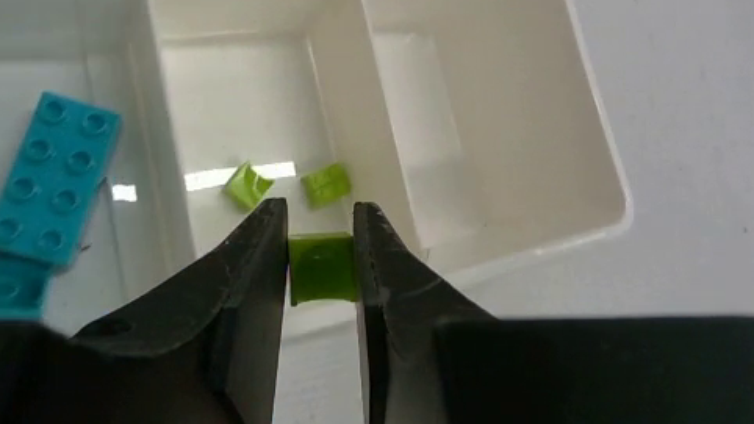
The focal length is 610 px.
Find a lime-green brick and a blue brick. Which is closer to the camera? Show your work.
Lime-green brick: pixel (321, 257), depth ≈ 13.9 cm
Blue brick: pixel (66, 147), depth ≈ 23.9 cm
Comparison: 13.9 < 23.9
Closer: lime-green brick
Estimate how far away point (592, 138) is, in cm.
26.4
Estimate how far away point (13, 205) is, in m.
0.23
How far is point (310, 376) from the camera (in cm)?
28.1
